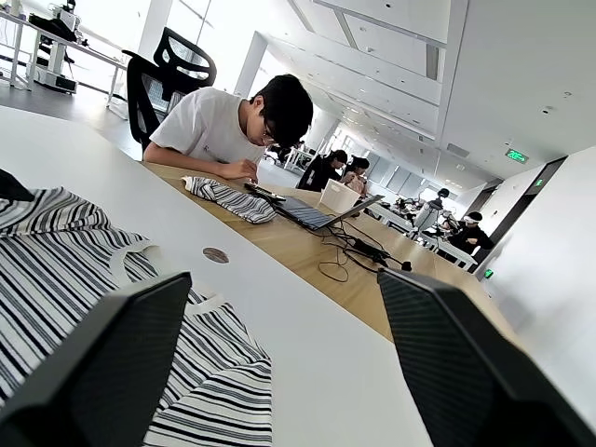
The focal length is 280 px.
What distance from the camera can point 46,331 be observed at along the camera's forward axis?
0.742 feet

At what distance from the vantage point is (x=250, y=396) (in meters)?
0.254

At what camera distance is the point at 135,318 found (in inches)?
2.67

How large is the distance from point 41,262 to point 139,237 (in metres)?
0.114

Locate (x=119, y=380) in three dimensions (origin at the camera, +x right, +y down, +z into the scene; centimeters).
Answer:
(-3.9, 3.0, 6.3)

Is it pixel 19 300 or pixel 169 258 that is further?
pixel 169 258

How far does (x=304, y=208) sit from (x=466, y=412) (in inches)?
38.76

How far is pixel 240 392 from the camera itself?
9.93 inches

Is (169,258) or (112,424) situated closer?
(112,424)

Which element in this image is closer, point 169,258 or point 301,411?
point 301,411

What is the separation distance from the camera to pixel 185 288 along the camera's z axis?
9.5cm

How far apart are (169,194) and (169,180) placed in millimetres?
121

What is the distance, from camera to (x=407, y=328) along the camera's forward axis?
3.21 inches

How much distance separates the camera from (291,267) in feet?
1.935

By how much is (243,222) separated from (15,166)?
402mm

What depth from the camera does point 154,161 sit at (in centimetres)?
86.4

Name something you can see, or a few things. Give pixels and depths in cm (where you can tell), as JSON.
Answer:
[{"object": "bunched striped cloth", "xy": [229, 198], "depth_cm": 73.0}, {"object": "black office chair", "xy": [163, 74]}, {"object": "small green sign", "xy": [517, 155]}, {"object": "wooden desk", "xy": [353, 299], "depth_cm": 58.6}, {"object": "laptop", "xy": [303, 213], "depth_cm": 95.8}]

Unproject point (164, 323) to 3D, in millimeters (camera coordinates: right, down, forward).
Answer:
(-38, 23, 83)
